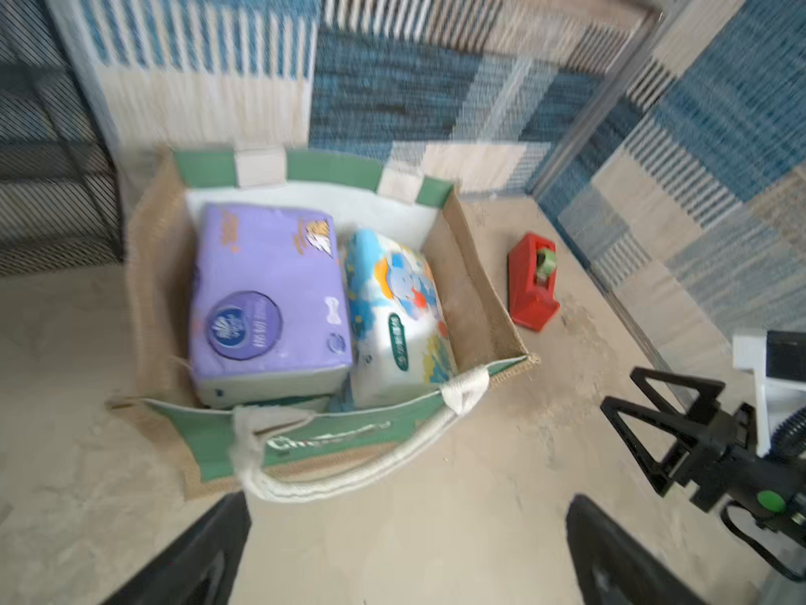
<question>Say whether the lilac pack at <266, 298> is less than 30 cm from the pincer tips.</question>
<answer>Yes.</answer>
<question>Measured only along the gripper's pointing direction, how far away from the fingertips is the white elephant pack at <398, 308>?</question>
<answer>195 mm ahead.</answer>
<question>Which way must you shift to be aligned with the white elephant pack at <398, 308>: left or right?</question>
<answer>Left, judging by the image.</answer>
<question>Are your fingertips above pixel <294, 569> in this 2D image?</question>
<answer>Yes.</answer>
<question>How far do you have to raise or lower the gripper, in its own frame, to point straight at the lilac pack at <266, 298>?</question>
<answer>Move the gripper 23 mm down.</answer>
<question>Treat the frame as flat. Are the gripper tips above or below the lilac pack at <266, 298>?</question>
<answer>The gripper tips appear below the lilac pack at <266, 298> in the frame.</answer>
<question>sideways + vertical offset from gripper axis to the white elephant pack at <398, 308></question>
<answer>Move 10 mm left and 55 mm down.</answer>
